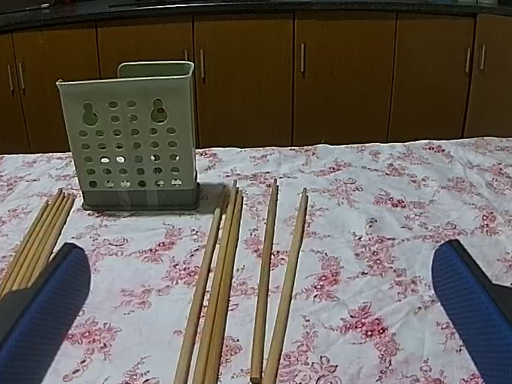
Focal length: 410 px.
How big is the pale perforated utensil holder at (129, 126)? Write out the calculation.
Actual span ≈ 15.6 cm
Edge pixels: (125, 63), (131, 209)
Span in the image = √((131 - 125)² + (209 - 63)²) = 146 px
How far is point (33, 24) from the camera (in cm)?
142.2
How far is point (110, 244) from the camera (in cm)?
36.1
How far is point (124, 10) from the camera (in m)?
1.44
